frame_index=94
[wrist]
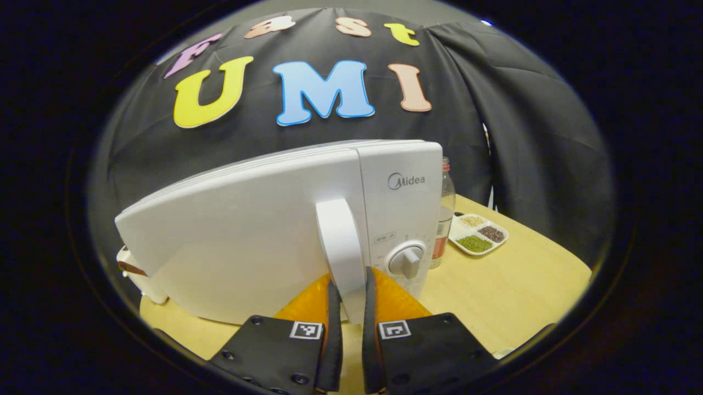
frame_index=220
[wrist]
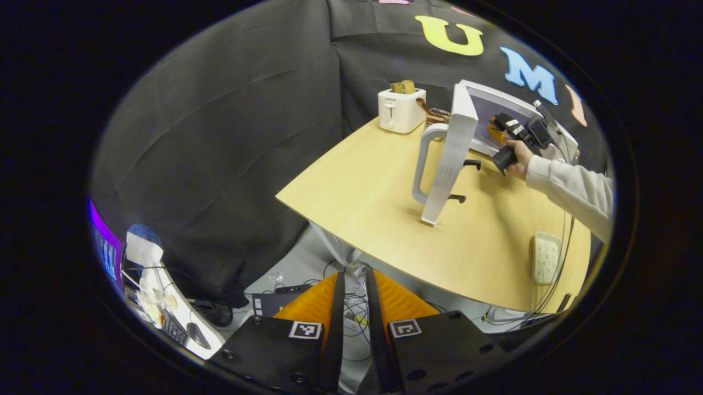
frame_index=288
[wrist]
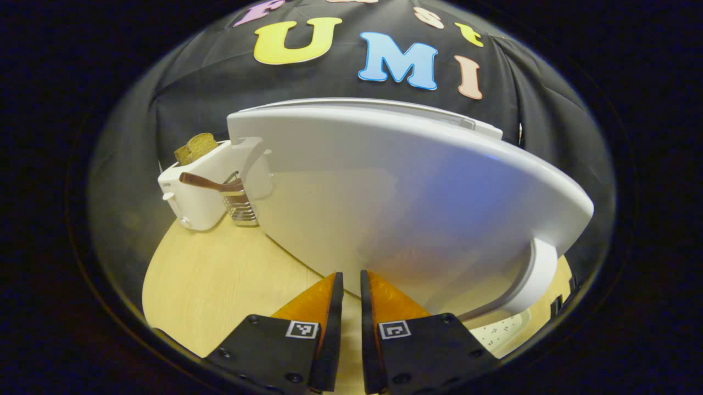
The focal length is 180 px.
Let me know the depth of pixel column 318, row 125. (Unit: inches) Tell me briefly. Its depth is about 3.5 inches.
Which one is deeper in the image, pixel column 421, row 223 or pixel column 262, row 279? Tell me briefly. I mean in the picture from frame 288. The more distant is pixel column 262, row 279.
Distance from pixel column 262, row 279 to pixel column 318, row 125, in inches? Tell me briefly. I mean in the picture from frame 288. They're about 10.8 inches apart.
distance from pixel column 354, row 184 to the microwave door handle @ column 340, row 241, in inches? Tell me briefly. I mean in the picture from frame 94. Roughly 1.7 inches.
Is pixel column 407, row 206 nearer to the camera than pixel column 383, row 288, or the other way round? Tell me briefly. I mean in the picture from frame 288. It's pixel column 407, row 206.
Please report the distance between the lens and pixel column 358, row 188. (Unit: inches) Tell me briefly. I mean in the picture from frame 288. That's 3.8 inches.
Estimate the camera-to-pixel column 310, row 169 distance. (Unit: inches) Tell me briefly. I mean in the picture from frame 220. About 19.9 inches.
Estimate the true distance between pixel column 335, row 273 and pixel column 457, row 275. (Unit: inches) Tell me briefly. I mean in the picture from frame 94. Around 11.4 inches.
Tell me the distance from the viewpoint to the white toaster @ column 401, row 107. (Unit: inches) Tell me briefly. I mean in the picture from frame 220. That's 19.2 inches.
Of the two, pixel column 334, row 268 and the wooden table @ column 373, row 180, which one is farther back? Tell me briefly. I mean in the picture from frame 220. Pixel column 334, row 268 is deeper.
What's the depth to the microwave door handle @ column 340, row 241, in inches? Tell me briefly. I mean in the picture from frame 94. Depth: 3.8 inches.
